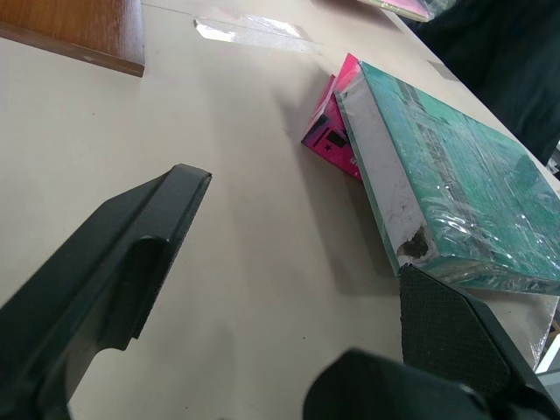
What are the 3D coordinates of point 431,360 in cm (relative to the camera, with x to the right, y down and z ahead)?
(3.7, 3.6, 8.3)

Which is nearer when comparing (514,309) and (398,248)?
(398,248)

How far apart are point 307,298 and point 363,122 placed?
12.2 cm

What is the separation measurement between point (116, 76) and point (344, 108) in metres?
0.151

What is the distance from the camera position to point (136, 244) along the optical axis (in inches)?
2.44

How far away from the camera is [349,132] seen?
9.31 inches

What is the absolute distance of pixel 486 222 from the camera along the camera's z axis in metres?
0.196

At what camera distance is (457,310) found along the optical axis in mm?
80

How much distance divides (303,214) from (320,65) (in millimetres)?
212

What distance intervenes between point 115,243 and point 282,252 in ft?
0.418

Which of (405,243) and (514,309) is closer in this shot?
(405,243)

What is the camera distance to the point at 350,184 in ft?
0.812

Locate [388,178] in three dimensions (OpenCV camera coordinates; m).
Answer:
(0.061, -0.019, 0.192)

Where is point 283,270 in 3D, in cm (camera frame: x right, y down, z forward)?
(0.2, 3.0, 17.7)

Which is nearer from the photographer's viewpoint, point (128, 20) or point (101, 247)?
point (101, 247)

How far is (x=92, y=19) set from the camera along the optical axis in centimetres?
22.1

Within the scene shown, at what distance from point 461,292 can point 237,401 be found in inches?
3.62

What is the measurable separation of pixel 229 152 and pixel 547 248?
0.711 feet

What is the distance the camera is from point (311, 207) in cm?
21.5

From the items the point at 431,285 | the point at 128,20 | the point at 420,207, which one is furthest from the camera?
the point at 128,20

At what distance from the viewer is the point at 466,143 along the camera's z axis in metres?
0.263

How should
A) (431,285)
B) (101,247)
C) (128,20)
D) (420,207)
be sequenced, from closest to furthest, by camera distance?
(101,247)
(431,285)
(420,207)
(128,20)

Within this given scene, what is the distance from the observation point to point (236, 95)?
25.0cm
